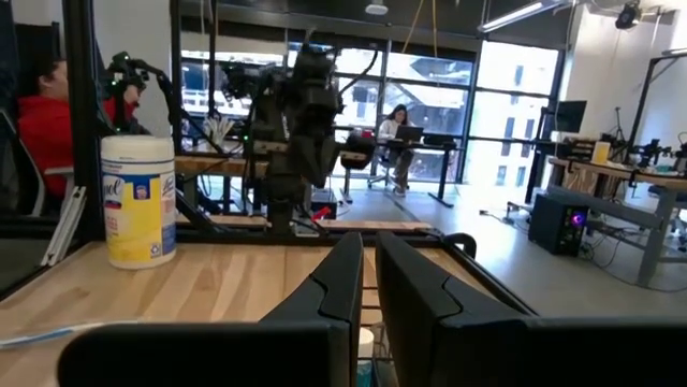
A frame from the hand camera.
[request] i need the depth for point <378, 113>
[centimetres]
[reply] 490.1 centimetres.
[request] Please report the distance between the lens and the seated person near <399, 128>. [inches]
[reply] 169.0 inches.
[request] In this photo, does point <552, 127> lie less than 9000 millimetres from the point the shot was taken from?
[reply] Yep.
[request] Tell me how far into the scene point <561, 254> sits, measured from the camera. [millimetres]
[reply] 3042 millimetres.
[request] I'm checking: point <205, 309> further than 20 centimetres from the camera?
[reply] Yep.
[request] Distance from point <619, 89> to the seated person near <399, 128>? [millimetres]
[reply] 3180 millimetres.
